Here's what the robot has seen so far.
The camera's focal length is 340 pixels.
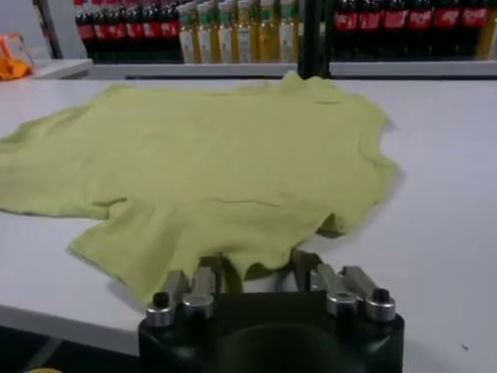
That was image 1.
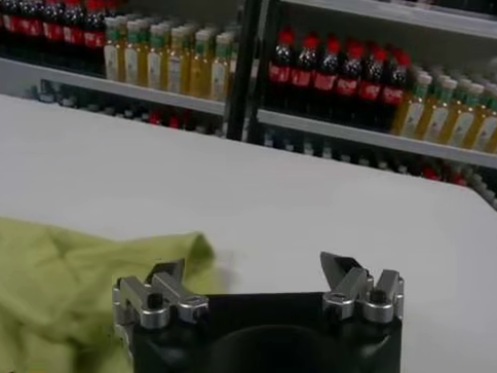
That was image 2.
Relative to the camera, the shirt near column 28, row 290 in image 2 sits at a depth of 26.8 cm.
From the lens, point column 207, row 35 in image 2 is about 105.9 cm away.
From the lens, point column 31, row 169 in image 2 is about 43.7 cm away.
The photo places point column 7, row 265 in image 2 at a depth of 28.8 cm.
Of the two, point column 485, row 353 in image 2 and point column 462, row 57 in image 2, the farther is point column 462, row 57 in image 2.
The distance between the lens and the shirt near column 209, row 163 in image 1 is 37.1 cm.
